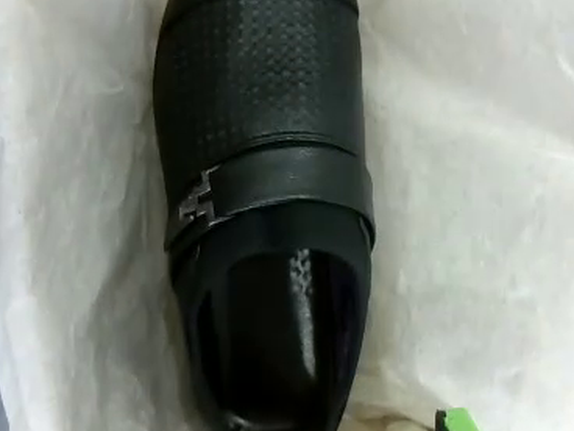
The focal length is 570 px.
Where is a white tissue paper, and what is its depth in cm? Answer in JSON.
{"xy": [540, 19], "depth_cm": 17.3}
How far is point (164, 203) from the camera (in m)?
0.24
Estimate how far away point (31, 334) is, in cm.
17.1
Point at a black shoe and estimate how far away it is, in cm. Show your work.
Pixel: (259, 53)
Edges: (167, 190), (368, 175)
Apparent size = √((368 − 167)² + (190 − 175)²) = 202 px
Real size ≈ 7.5 cm
Depth = focal length × real size / apparent size = 570 × 7.5 / 202 = 21.2 cm
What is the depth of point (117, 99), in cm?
20.3
